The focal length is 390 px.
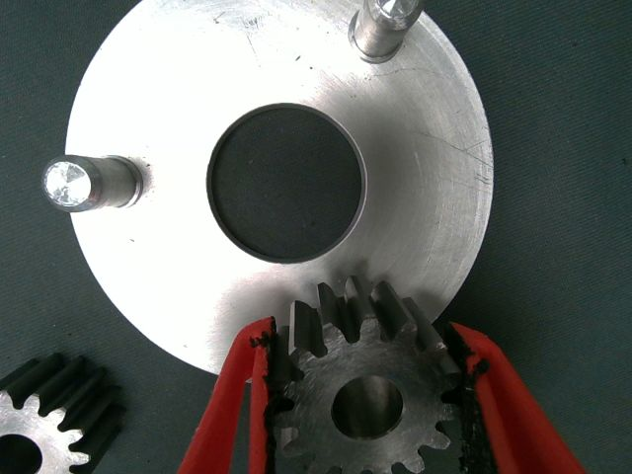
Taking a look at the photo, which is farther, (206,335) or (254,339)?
(206,335)

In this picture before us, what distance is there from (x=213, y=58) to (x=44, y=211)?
0.072 m

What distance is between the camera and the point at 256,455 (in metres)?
0.065

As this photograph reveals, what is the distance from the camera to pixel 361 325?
79 mm

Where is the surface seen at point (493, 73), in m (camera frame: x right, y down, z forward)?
(0.056, -0.055, 0.125)

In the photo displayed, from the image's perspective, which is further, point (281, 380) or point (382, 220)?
point (382, 220)

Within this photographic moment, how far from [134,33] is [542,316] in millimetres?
164

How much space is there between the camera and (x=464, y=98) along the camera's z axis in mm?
119

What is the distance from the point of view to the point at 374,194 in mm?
122

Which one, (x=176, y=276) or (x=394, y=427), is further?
(x=176, y=276)

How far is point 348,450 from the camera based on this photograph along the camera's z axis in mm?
82

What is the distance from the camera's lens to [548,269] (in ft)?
0.451

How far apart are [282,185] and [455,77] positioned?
0.063 m

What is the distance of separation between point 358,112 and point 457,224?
48 millimetres

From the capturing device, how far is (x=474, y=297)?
137mm

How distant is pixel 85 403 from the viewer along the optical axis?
12.1cm

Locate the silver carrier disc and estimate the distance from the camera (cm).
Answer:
(198, 89), 11.3 cm

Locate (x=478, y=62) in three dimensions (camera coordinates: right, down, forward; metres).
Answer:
(0.051, -0.058, 0.124)

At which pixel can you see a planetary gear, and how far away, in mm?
(365,396), 85 mm
